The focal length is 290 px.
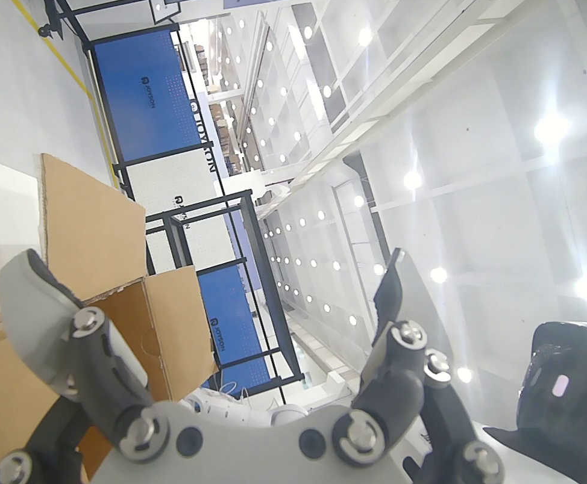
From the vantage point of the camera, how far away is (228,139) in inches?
231.60

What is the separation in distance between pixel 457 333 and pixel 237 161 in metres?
5.083

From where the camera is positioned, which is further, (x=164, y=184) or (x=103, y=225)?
(x=164, y=184)

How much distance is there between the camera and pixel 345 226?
6545 mm

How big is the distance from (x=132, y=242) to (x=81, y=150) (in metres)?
2.447

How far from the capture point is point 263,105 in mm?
6121

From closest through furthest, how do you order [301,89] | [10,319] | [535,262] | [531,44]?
[10,319] < [531,44] < [535,262] < [301,89]

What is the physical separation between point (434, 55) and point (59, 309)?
5139 millimetres

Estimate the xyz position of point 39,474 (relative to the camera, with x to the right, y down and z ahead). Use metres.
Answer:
(-0.058, 0.054, 0.055)

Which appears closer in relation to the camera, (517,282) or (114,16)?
(114,16)

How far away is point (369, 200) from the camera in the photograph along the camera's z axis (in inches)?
236.91

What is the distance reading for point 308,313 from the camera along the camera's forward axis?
7480 millimetres

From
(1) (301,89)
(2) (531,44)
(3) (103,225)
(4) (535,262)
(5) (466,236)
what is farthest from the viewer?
(1) (301,89)

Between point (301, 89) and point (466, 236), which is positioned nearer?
point (466, 236)

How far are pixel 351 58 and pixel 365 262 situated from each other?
153.12 inches

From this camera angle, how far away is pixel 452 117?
4486 mm

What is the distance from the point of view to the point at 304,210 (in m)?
7.196

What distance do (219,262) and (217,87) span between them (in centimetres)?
402.3

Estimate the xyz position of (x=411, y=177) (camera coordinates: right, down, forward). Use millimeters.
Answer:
(1991, -1086, 5145)

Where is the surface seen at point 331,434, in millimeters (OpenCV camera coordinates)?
(8, 41, 62)

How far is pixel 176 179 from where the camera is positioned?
9.745ft

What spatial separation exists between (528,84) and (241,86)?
14.727ft

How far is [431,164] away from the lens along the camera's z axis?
485.9 cm
